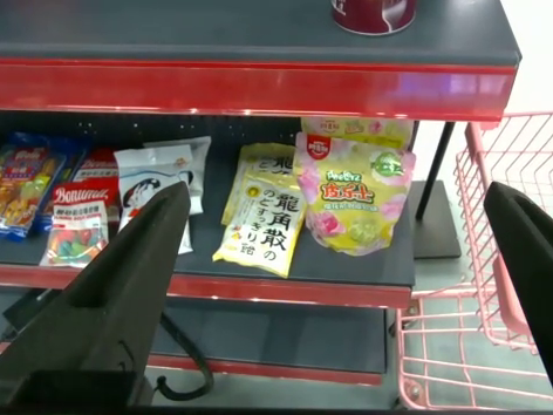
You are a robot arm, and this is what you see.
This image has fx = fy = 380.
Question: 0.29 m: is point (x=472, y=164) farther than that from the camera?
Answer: Yes

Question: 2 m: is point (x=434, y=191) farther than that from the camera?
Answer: No

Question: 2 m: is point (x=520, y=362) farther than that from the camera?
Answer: No

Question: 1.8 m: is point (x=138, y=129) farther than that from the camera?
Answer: No

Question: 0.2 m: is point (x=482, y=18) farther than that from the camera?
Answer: Yes

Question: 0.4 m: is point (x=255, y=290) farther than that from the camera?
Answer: Yes

